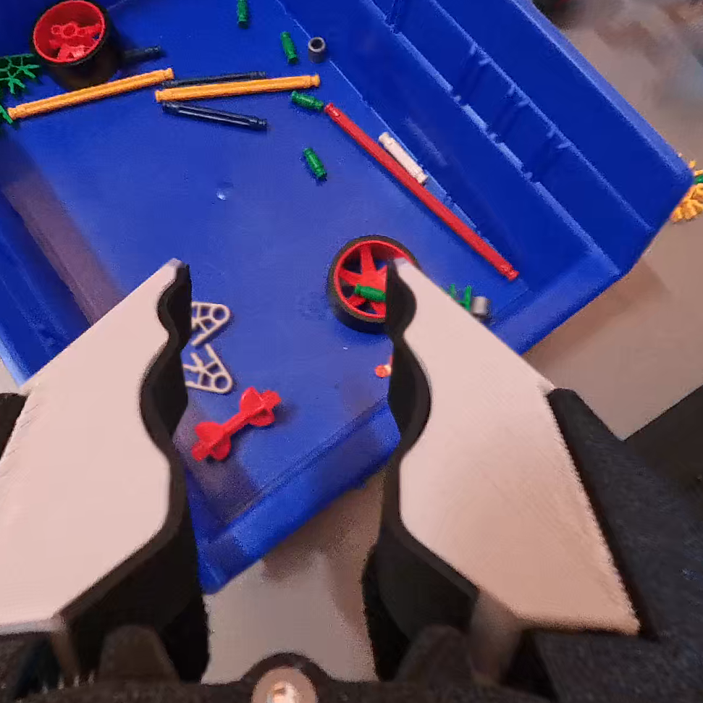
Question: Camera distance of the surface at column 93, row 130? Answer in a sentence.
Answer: Measured from the camera, the surface at column 93, row 130 is 28.6 cm away.

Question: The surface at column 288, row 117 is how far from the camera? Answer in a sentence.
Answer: The scene depth at the surface at column 288, row 117 is 30.1 cm.

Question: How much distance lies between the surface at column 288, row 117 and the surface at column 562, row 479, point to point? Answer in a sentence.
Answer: The straight-line distance between the surface at column 288, row 117 and the surface at column 562, row 479 is 26.9 cm.

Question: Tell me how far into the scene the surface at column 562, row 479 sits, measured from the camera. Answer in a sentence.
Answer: The z-distance from the camera to the surface at column 562, row 479 is 8.1 cm.

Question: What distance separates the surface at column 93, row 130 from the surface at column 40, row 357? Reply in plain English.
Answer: Straight-line distance, the surface at column 93, row 130 to the surface at column 40, row 357: 16.6 cm.

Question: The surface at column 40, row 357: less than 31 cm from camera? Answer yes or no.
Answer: yes

